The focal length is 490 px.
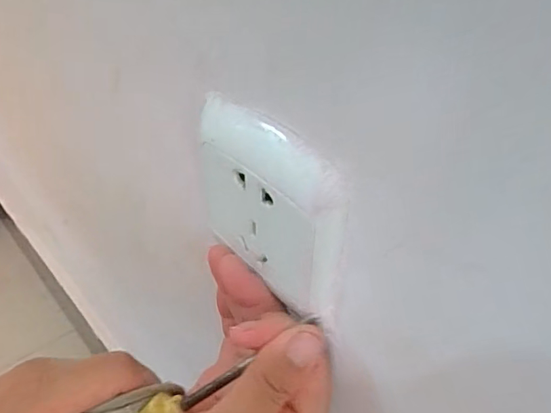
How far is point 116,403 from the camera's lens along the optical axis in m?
0.216

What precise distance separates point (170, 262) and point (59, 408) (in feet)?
0.456

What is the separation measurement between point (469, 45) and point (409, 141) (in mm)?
118

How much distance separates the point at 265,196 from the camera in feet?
0.641

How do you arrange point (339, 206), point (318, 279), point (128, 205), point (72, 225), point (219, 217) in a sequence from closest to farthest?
point (339, 206)
point (318, 279)
point (219, 217)
point (128, 205)
point (72, 225)

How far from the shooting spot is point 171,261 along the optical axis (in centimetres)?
33.4

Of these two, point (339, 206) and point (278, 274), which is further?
point (278, 274)

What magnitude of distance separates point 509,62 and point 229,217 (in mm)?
353

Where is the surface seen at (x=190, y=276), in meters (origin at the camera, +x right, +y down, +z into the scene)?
(-0.056, 0.046, 0.322)

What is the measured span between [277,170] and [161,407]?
0.118m

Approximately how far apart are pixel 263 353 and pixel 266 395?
1.7cm

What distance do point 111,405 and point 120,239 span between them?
19.3 cm

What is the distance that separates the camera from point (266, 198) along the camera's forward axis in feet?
0.644

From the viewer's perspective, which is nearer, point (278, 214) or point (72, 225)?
point (278, 214)

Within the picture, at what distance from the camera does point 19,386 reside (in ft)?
0.687

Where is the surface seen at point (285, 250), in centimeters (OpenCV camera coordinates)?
(0.4, 1.8, 20.2)

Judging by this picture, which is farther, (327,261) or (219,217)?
(219,217)

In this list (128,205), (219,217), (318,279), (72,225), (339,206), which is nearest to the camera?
(339,206)

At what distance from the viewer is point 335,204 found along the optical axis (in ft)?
0.559

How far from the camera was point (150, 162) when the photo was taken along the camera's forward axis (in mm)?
305

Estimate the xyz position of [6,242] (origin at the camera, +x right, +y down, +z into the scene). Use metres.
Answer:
(-0.533, 0.072, 0.973)

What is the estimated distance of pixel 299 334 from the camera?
0.199 m

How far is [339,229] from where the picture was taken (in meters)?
0.176
